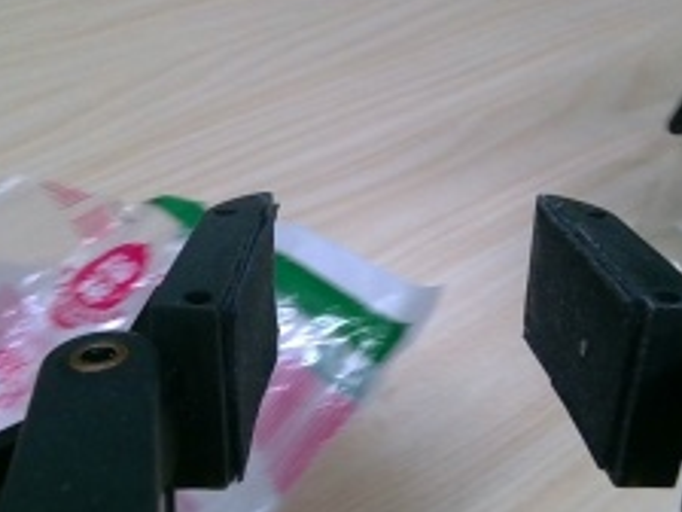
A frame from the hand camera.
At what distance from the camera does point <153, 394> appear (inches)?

2.7 in

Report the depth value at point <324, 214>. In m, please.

0.248 m

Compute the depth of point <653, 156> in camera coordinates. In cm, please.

27.7 cm

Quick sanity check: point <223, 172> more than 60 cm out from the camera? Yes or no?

No

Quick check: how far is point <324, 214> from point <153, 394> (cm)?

18.1 cm

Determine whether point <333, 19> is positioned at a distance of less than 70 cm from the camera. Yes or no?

Yes

